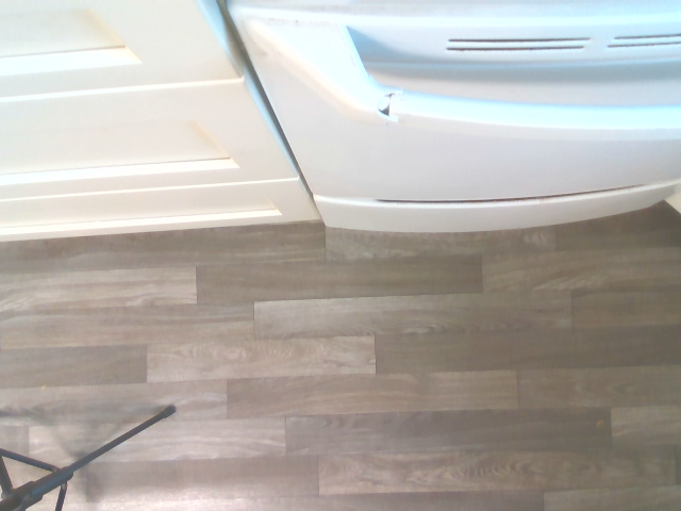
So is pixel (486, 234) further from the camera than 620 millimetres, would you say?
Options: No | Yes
Yes
